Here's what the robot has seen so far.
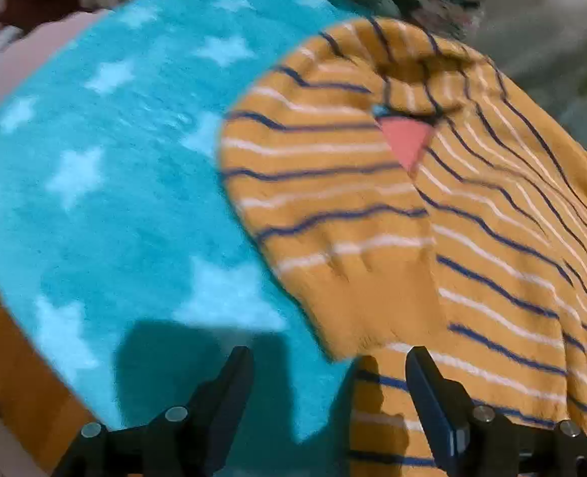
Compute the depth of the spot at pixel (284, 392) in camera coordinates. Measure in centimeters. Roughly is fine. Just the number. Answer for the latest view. 14
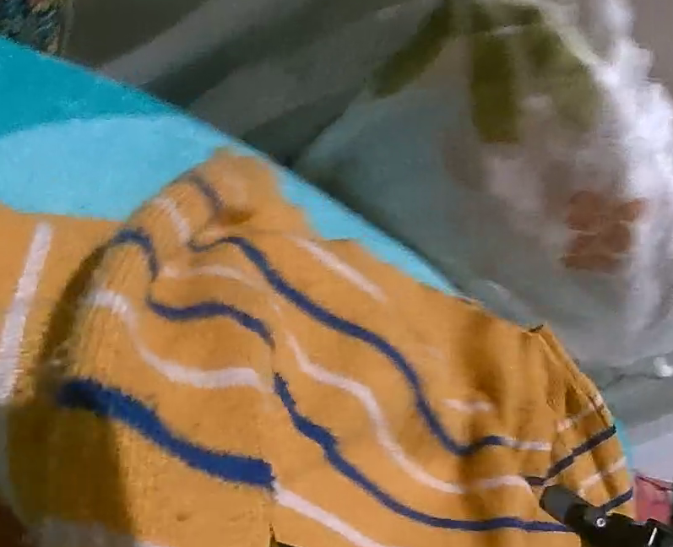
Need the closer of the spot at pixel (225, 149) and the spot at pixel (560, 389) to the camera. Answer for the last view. spot at pixel (225, 149)
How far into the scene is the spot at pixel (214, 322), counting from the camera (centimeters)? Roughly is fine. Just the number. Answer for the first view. 15
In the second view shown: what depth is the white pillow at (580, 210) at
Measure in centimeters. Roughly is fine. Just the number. 30
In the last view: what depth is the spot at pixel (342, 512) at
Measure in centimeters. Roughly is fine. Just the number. 16
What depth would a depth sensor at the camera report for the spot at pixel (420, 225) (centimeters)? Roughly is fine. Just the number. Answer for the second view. 34
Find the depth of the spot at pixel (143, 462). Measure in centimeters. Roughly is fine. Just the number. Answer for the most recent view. 8
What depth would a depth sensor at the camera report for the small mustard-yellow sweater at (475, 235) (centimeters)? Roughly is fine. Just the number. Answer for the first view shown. 19
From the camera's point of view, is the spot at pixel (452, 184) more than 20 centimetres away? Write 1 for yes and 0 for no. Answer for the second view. 1
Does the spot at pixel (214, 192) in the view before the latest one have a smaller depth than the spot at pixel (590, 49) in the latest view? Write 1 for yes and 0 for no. 1
